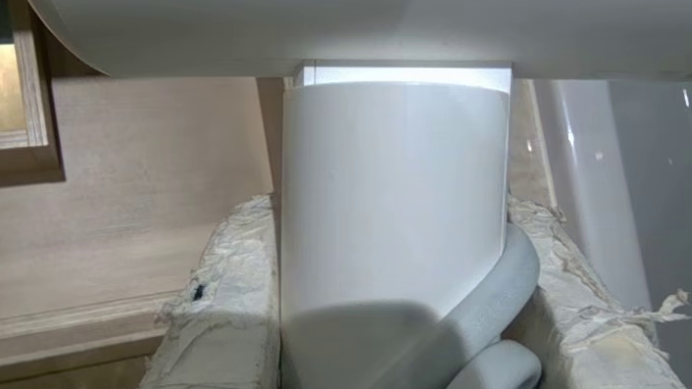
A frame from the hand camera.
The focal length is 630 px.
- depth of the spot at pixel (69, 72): 72.9 cm
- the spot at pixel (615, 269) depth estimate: 51.7 cm
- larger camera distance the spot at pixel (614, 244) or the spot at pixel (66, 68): the spot at pixel (66, 68)
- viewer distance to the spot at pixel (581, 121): 54.9 cm
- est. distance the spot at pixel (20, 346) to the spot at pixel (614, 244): 50.7 cm
